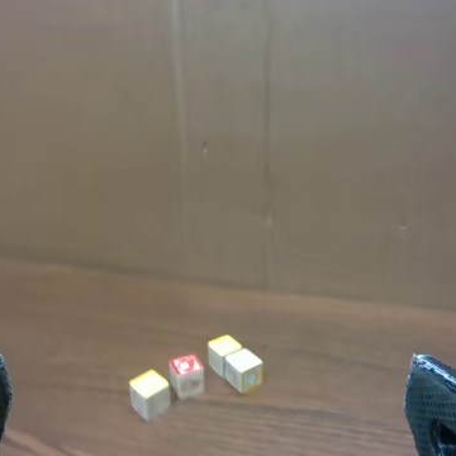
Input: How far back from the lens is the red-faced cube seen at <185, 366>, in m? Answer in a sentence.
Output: Along the camera's viewing axis, the red-faced cube seen at <185, 366> is 0.442 m out.
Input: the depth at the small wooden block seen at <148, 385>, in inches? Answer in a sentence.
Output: Seen from the camera, the small wooden block seen at <148, 385> lies at a depth of 16.3 in.
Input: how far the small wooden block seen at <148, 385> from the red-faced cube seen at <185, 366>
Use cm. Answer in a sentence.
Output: Taking depth into account, the small wooden block seen at <148, 385> and the red-faced cube seen at <185, 366> are 4.6 cm apart.
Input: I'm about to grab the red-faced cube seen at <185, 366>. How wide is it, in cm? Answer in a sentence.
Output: From the image, the width of the red-faced cube seen at <185, 366> is estimated at 3.5 cm.
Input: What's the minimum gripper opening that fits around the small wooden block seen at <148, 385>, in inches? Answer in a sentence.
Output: To grasp the small wooden block seen at <148, 385>, the gripper must open about 1.6 in.
